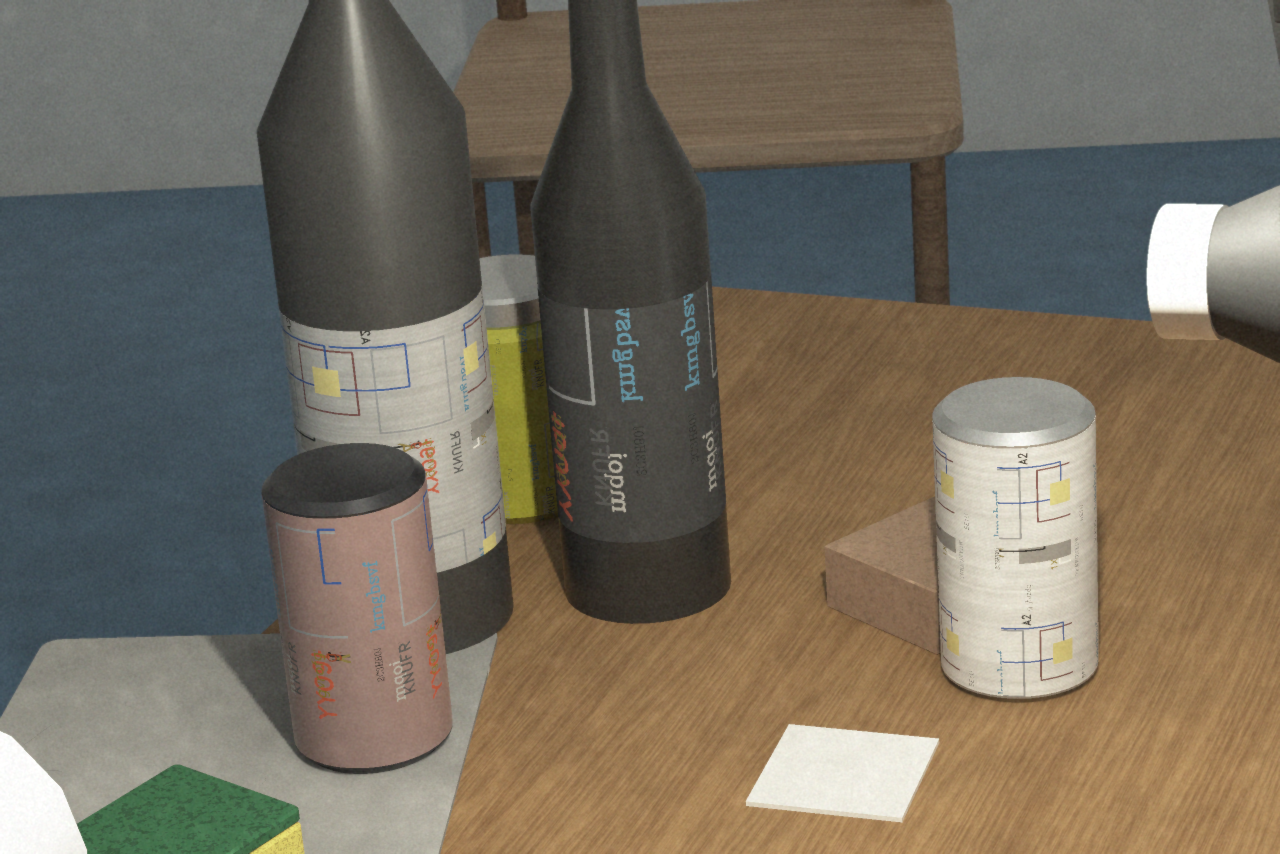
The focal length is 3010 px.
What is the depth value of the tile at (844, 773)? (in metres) 1.20 m
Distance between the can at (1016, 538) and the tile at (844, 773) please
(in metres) 0.12 m
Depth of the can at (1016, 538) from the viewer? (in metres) 1.22 m
